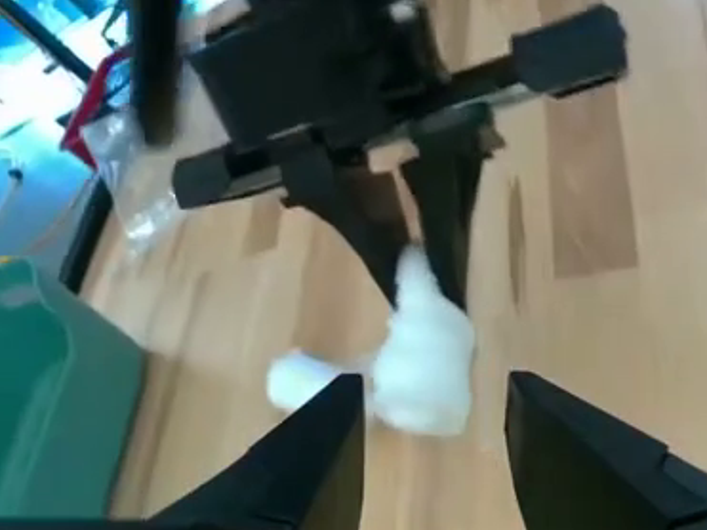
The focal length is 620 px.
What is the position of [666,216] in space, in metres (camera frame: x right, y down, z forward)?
(0.163, -0.025, 0.318)

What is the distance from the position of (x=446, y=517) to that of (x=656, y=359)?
126 millimetres

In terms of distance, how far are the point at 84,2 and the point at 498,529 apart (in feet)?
11.929

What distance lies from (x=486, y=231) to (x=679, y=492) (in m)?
0.326

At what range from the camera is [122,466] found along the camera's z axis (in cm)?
45.5

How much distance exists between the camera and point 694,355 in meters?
0.274

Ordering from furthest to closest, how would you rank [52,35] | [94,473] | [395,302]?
[52,35], [94,473], [395,302]

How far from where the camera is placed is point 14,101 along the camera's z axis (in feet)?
12.461

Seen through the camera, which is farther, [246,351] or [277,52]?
[246,351]

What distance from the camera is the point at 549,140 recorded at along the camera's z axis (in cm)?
39.1

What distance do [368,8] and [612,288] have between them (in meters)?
0.199

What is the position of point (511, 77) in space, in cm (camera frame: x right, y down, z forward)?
(5.4, -6.3, 21.1)

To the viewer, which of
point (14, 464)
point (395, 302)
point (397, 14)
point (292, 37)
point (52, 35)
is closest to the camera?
point (292, 37)

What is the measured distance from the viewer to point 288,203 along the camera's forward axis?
0.285m

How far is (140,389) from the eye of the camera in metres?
0.492

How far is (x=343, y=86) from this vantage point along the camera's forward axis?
0.636ft

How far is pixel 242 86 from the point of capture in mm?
198

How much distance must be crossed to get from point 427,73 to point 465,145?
0.031 m

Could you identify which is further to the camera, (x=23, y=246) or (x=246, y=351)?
(x=23, y=246)

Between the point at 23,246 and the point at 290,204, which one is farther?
the point at 23,246

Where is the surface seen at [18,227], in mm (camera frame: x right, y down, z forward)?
(-1553, -169, 2876)

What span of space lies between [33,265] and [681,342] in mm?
412

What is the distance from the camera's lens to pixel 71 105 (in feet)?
10.639
